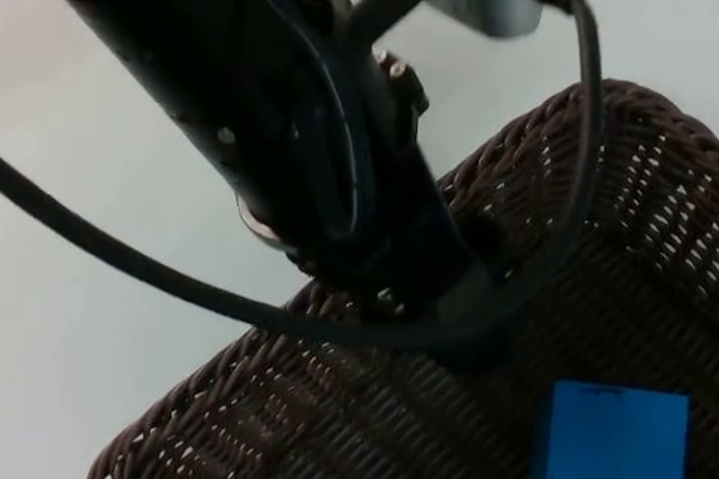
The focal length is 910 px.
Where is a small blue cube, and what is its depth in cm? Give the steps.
Position in the image: (609, 443)
Endpoints: (534, 445), (683, 461)
Apparent span = √((683 - 534)² + (461 - 445)²) = 150 px
Physical span ≈ 5.7 cm
Distance from the camera = focal length × physical span / apparent span = 910 × 5.7 / 150 = 34.6 cm
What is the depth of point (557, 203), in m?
0.421
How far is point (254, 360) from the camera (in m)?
0.362
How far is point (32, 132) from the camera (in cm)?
47.0
